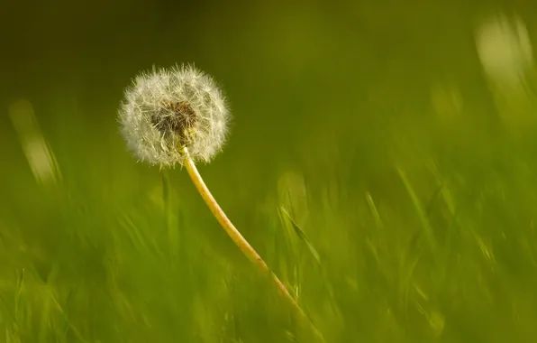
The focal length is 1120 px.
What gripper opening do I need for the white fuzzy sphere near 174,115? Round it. 4 cm
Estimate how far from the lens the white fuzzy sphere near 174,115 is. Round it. 42 cm
